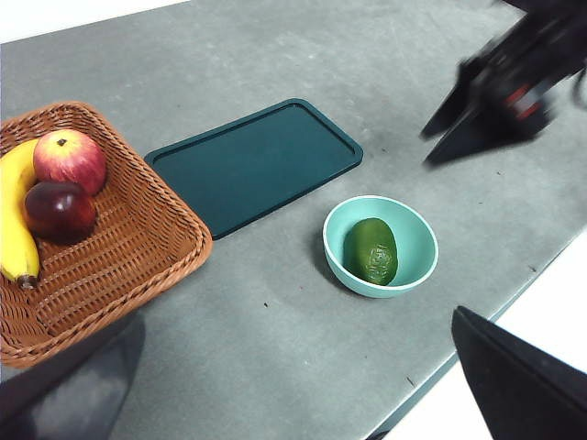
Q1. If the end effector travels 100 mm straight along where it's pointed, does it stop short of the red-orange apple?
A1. yep

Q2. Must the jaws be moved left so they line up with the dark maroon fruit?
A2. yep

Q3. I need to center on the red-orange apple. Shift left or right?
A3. left

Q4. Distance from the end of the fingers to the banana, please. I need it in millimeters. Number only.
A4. 398

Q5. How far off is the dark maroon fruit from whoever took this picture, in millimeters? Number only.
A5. 402

